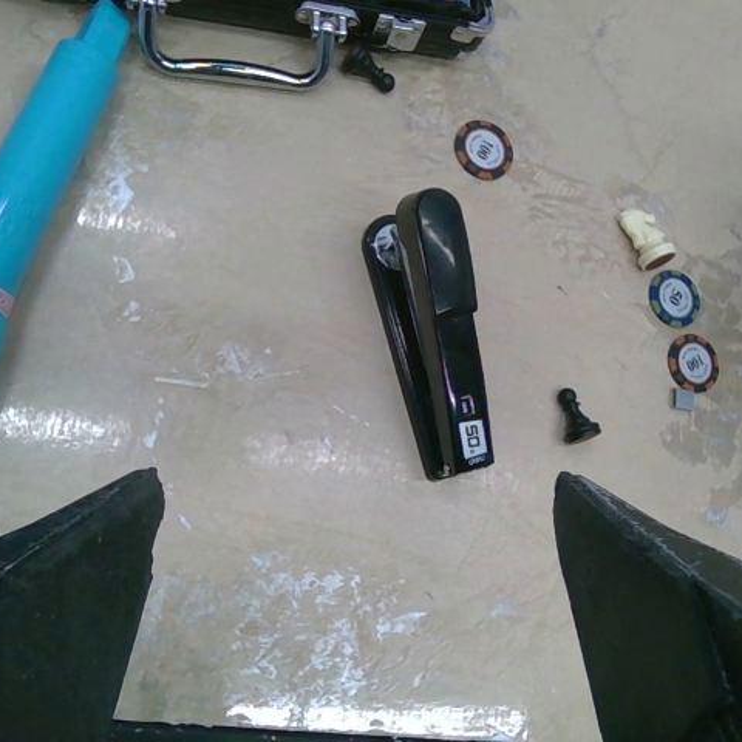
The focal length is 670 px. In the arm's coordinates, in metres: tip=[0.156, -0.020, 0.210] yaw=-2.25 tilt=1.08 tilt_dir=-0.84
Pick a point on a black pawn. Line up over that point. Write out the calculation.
Black pawn: pixel (582, 428)
Going straight down, the gripper lands at: (255, 505)
Offset right in the picture: about 0.183 m
Offset up in the picture: about 0.045 m
Picture right, in the arm's axes = (cos(yaw), sin(yaw)) = (cos(-2.25), sin(-2.25)) = (-0.628, -0.778)
Picture up, in the arm's axes = (-sin(yaw), cos(yaw)) = (0.778, -0.628)
Move = offset right * picture right + offset up * picture up = 0.183 * (-0.628, -0.778) + 0.045 * (0.778, -0.628) = (-0.080, -0.171) m
Target = tip + move = (0.156, -0.020) + (-0.080, -0.171) = (0.076, -0.191) m
Distance to move = sqrt((-0.080)^2 + (-0.171)^2) = 0.189 m
Lined up before moving (within 0.02 m)? 0.189 >= 0.02, so no
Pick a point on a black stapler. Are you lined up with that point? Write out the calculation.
Black stapler: pixel (418, 243)
Going straight down, the gripper lands at: (255, 505)
Offset right in the picture: about 0.064 m
Offset up in the picture: about 0.124 m
Picture right, in the arm's axes = (cos(yaw), sin(yaw)) = (cos(-2.25), sin(-2.25)) = (-0.628, -0.778)
Picture up, in the arm's axes = (-sin(yaw), cos(yaw)) = (0.778, -0.628)
Move = offset right * picture right + offset up * picture up = 0.064 * (-0.628, -0.778) + 0.124 * (0.778, -0.628) = (0.056, -0.128) m
Target = tip + move = (0.156, -0.020) + (0.056, -0.128) = (0.212, -0.148) m
Distance to move = sqrt(0.056^2 + (-0.128)^2) = 0.140 m
Lined up (within 0.02 m)? 0.140 >= 0.02, so no
